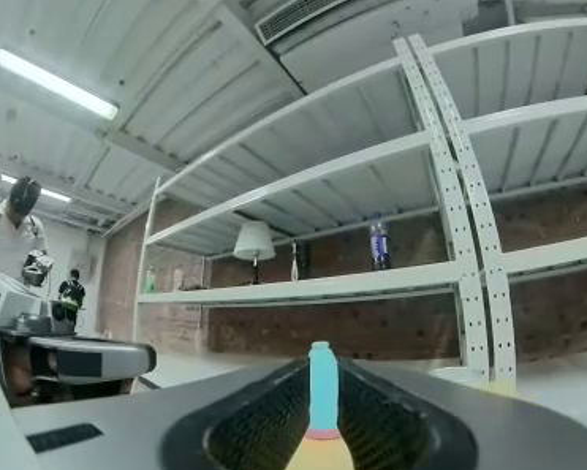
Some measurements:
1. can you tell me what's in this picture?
a wide-angle view from a gripper looking up at white metal shelving with a lamp and a few bottles on it, with robotic equipment off to the left.
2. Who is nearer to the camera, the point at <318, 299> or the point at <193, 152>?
The point at <318, 299>
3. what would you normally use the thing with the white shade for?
lighting up a room
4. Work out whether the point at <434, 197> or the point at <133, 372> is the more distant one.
The point at <434, 197>
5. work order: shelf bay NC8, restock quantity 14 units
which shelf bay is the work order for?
NC8
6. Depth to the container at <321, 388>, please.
Approximately 0.31 m
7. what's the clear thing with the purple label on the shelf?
a plastic bottle
